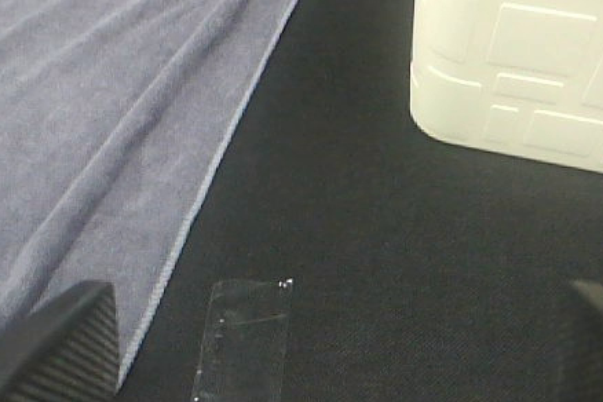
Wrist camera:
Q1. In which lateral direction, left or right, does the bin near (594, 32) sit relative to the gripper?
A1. right

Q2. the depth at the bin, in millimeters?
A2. 350 mm

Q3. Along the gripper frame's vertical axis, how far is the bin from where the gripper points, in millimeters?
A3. 4 mm up

